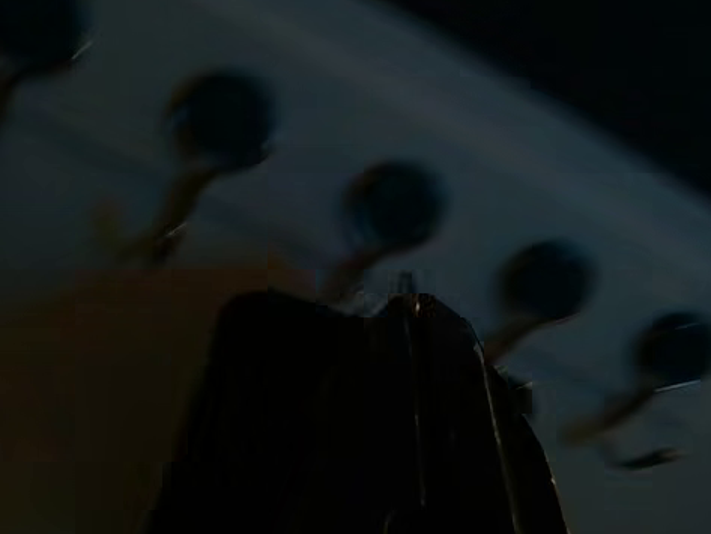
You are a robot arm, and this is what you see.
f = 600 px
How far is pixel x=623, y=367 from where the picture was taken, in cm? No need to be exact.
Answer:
16 centimeters, roughly.
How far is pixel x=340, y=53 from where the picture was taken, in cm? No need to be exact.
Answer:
The camera is 13 centimeters from pixel x=340, y=53.
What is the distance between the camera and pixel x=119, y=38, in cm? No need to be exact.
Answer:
It's 12 centimeters away.
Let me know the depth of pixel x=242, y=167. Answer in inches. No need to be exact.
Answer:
5 inches or so.
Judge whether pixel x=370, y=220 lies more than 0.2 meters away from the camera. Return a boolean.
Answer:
False
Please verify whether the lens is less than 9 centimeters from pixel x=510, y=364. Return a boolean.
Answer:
False
